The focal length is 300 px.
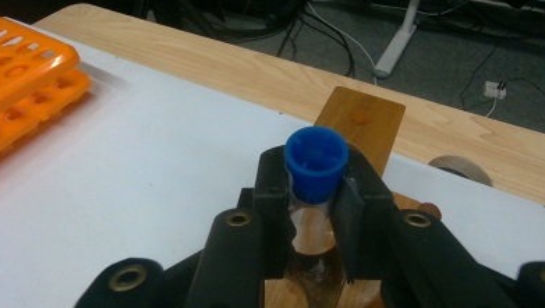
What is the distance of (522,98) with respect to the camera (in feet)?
3.833

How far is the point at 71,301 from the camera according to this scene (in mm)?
175

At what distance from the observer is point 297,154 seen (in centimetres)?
7.2

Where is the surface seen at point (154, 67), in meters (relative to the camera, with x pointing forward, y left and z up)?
(0.345, 0.134, 0.098)

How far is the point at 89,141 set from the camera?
0.830 ft

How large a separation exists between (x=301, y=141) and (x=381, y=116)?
8.2 cm

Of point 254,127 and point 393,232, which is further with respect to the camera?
point 254,127

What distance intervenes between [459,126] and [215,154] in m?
0.221

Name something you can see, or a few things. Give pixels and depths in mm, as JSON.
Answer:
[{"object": "blue cap", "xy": [315, 158], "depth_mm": 74}]

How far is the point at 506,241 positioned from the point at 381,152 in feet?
0.424

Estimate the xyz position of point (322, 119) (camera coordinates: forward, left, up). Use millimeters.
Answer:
(140, -23, 16)

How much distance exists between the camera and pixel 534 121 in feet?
3.588

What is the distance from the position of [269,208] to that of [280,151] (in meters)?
0.024

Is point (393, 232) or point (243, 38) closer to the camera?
point (393, 232)

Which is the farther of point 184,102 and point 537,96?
point 537,96

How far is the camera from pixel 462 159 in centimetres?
24.9

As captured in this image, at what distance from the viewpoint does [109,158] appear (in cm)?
24.1

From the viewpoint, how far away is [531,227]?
0.189m
